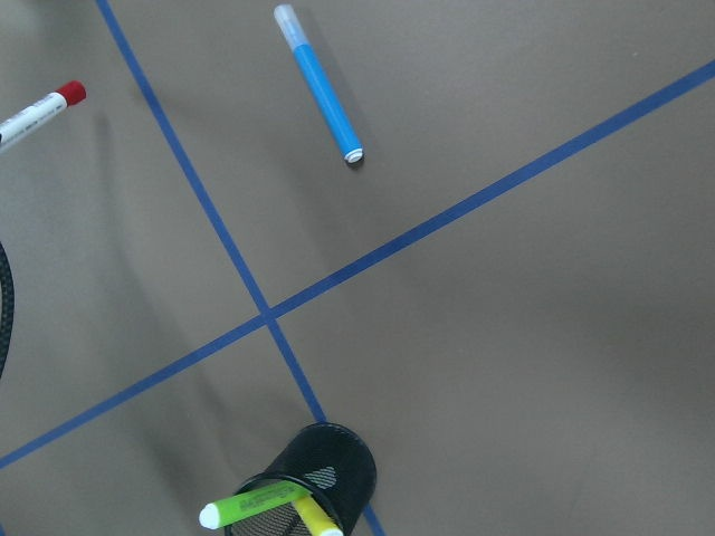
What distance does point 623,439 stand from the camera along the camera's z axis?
376 millimetres

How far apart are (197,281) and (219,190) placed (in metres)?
0.084

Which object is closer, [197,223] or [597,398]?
[597,398]

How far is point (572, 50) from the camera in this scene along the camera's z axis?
1.185 feet

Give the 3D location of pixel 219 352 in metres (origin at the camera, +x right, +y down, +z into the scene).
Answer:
(-0.123, 0.076, 0.457)

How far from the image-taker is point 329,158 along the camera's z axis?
0.414 metres

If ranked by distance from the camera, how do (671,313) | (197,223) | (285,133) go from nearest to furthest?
(671,313) → (285,133) → (197,223)

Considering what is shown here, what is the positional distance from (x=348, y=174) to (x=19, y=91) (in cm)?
33.6

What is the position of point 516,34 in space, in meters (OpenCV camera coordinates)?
(0.114, -0.167, 0.370)

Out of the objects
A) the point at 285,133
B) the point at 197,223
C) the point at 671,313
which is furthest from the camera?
the point at 197,223

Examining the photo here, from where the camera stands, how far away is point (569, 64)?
14.27 inches

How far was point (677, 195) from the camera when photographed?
13.87 inches

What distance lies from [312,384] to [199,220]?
6.79 inches

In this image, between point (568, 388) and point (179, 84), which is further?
point (179, 84)

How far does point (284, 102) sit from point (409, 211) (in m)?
0.137

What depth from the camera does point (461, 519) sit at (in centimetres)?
41.4

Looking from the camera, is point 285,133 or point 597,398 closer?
point 597,398

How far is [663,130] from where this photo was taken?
351 mm

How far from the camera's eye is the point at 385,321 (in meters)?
0.415

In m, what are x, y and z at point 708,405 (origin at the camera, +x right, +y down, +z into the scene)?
(0.246, 0.098, 0.360)

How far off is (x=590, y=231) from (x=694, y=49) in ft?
0.445

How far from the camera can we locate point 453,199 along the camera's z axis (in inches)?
15.43

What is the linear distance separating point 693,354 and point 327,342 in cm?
26.9
